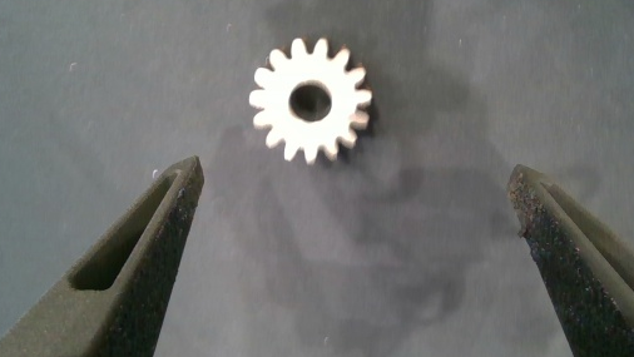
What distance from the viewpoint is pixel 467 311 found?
0.668ft

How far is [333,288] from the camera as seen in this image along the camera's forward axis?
0.663 feet

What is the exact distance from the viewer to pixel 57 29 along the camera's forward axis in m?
0.161

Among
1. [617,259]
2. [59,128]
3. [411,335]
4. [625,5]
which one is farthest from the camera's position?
[411,335]

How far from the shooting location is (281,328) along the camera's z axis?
213 mm

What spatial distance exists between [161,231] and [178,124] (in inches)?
3.61

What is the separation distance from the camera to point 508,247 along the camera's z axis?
189 mm

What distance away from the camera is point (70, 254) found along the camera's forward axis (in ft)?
0.658

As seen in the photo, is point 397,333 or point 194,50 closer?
point 194,50

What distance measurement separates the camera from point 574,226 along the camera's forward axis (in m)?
0.094

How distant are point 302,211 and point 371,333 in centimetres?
7.9

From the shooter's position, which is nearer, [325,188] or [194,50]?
[194,50]

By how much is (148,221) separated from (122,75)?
0.095 meters

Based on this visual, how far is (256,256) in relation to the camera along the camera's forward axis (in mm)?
197

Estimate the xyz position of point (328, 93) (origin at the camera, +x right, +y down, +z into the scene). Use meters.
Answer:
(0.004, -0.031, 0.147)

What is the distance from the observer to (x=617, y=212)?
18.0cm

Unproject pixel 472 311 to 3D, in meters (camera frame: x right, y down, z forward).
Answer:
(0.079, 0.068, 0.204)

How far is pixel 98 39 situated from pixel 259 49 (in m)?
0.064

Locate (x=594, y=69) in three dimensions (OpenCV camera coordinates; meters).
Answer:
(0.110, -0.043, 0.158)

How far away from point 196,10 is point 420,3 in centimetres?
8.5

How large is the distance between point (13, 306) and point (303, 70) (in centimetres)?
20.3

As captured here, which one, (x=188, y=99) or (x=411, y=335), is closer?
(x=188, y=99)

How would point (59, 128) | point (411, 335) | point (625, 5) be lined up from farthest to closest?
point (411, 335) → point (59, 128) → point (625, 5)
